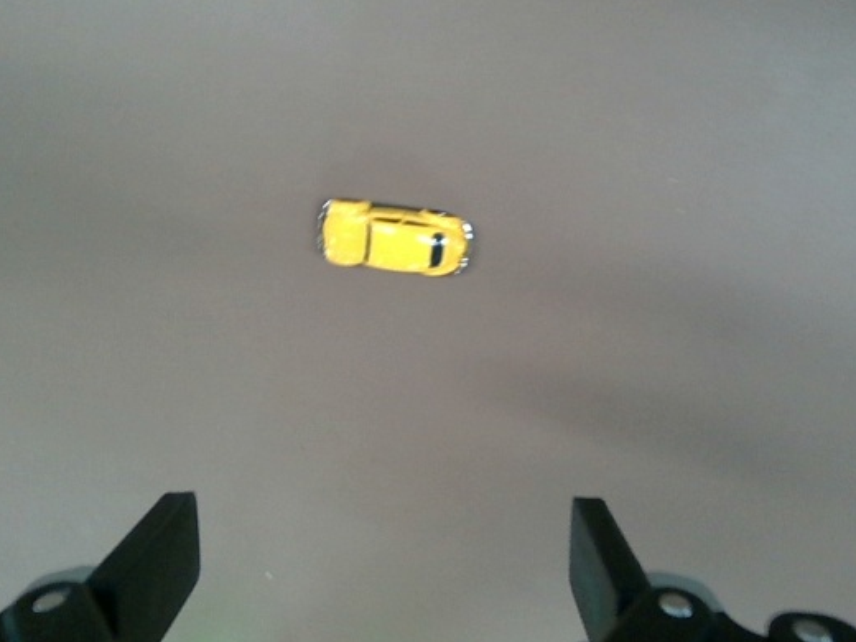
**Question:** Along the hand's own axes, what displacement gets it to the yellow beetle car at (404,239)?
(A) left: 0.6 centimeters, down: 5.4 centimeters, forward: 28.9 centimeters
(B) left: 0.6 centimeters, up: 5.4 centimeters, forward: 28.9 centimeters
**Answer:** (B)

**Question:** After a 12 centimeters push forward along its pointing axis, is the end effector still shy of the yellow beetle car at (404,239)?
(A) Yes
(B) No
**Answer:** (A)

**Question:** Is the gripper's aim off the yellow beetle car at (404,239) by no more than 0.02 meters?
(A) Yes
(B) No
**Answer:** (B)

